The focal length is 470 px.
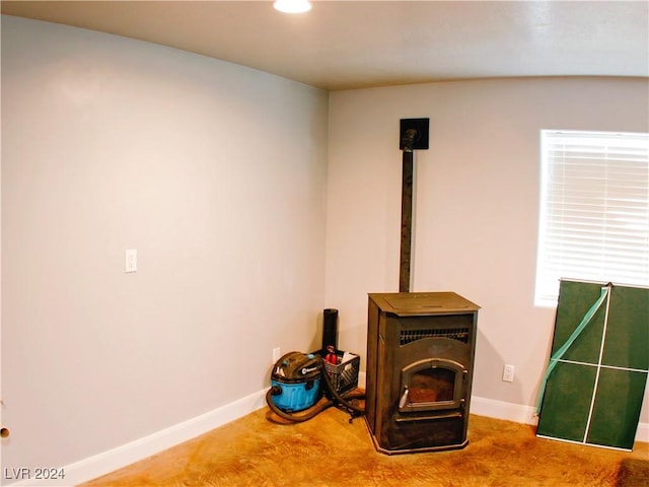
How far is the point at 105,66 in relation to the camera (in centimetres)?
229

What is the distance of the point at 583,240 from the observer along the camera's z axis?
298cm

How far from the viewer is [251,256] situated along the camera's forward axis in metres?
3.06

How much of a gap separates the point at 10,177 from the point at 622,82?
3281 millimetres

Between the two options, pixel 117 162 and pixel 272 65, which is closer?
pixel 117 162

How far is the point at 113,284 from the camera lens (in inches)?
94.2

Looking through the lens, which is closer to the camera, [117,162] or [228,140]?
[117,162]

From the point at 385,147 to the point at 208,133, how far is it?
4.19 feet

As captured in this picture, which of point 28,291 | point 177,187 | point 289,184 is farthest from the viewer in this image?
point 289,184

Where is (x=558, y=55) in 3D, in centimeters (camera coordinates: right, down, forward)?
(120, -96, 243)

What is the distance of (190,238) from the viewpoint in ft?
8.88

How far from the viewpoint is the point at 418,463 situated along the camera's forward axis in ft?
8.52

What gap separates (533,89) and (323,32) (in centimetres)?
152

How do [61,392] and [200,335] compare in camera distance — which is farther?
[200,335]

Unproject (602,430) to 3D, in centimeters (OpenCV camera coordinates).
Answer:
(166, 112, 283)

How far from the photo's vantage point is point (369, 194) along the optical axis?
11.3 feet

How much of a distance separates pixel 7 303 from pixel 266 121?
1.77 metres

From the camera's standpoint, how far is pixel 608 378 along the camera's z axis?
283 centimetres

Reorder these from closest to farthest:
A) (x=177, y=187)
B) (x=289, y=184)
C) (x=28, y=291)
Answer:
(x=28, y=291)
(x=177, y=187)
(x=289, y=184)

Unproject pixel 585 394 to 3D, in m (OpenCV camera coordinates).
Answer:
(1.58, 0.91, 2.87)

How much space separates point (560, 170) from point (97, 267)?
108 inches

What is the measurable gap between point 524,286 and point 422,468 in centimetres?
131

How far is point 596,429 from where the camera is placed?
9.32ft
